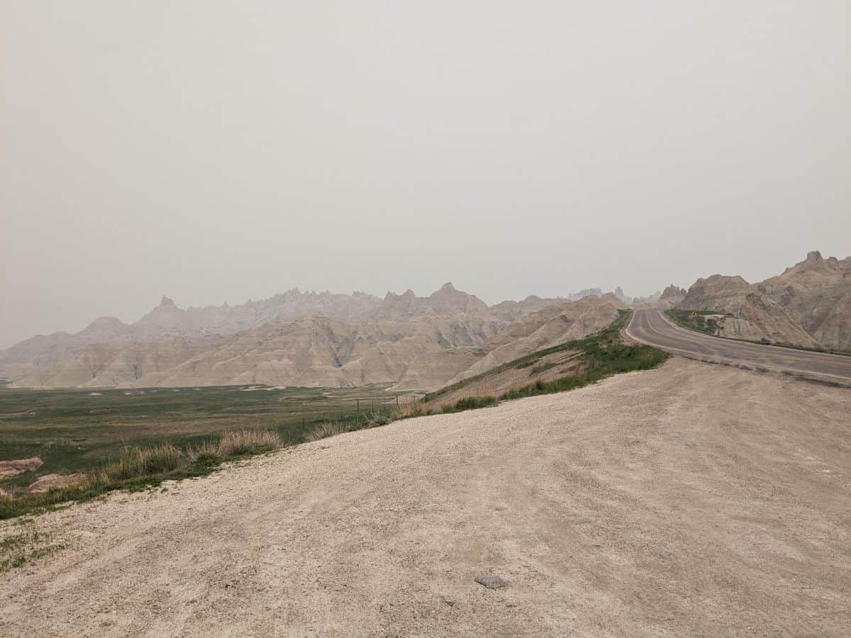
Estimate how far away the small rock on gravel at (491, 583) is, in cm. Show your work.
Edge pixels: (474, 581), (507, 583)
Physical span ~ 37.6 cm
Span in pixels = sqrt((507 - 474)**2 + (583 - 581)**2) = 33 px
Focal length ~ 390 px
Depth = focal length * physical span / span in pixels = 390 * 37.6 / 33 = 444.4 cm
